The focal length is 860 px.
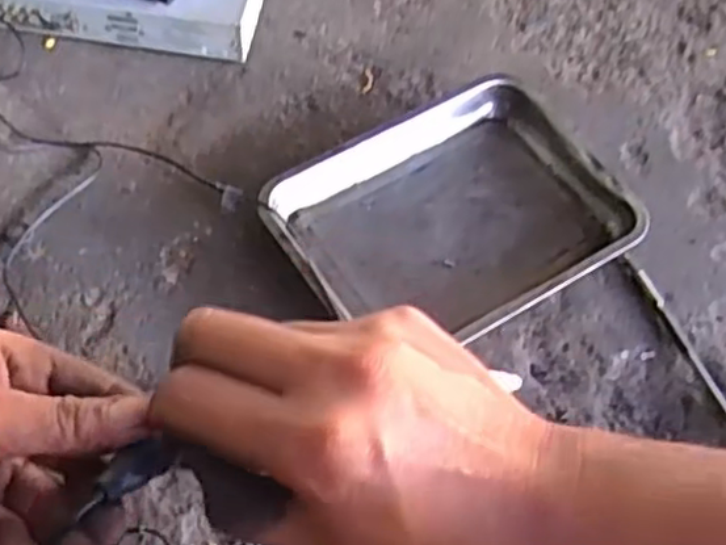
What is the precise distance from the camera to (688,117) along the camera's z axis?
1049 millimetres

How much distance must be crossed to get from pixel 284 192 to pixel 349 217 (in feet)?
0.25

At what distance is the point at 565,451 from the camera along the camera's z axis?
0.28 metres

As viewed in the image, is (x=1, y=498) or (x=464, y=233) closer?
(x=1, y=498)

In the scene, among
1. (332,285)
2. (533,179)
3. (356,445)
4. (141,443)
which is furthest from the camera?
(533,179)

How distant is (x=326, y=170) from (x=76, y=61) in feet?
1.16

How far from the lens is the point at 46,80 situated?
3.344ft

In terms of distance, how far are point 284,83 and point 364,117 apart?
109 millimetres

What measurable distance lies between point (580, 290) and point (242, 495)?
67.7cm

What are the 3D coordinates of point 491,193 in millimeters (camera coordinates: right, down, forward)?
(142, -86, 972)

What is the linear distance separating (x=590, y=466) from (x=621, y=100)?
2.804 ft

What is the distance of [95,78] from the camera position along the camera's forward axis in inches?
40.70

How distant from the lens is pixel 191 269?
2.949 feet

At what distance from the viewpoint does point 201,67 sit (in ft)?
3.50

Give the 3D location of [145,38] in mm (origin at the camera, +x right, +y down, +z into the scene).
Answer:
(-262, -278, 1048)

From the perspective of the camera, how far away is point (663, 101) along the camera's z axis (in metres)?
1.06

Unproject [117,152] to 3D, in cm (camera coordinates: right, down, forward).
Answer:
(-27.5, -13.2, 96.7)

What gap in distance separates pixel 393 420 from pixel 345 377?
1.9 centimetres

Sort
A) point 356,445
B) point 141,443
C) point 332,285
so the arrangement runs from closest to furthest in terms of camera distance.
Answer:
point 356,445, point 141,443, point 332,285

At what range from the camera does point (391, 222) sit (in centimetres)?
94.5

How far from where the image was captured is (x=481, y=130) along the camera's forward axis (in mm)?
1006

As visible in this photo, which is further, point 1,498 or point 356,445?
point 1,498
